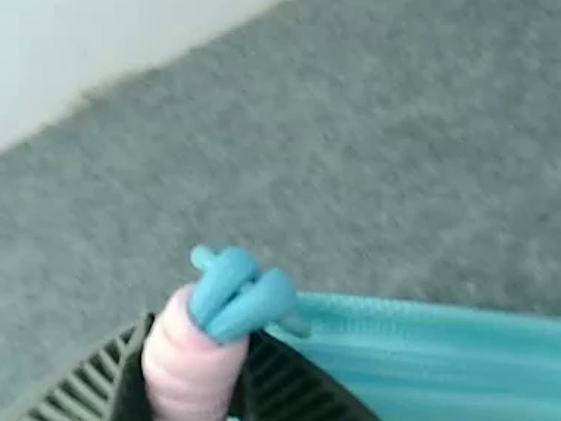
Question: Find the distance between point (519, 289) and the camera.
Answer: 29.1 cm

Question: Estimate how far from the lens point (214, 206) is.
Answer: 36.0 cm

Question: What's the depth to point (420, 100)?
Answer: 37.3 cm

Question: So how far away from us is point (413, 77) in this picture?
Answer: 38.6 cm

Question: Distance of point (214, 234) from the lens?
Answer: 34.8 cm

